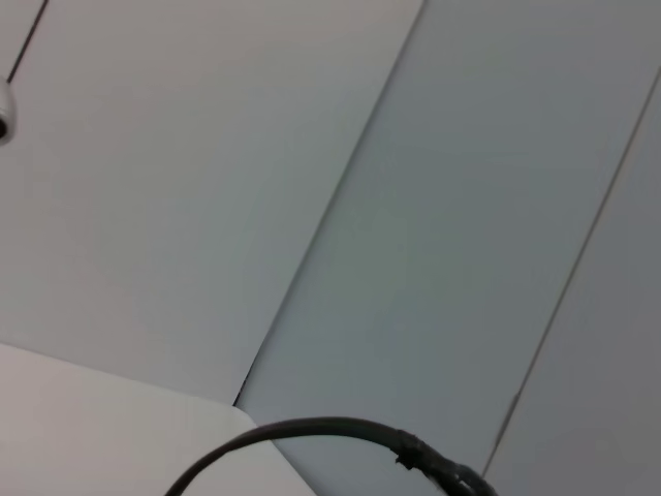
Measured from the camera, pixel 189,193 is 0.750 m away.
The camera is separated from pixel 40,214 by 0.681 m.
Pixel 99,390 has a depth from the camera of 0.693 m.
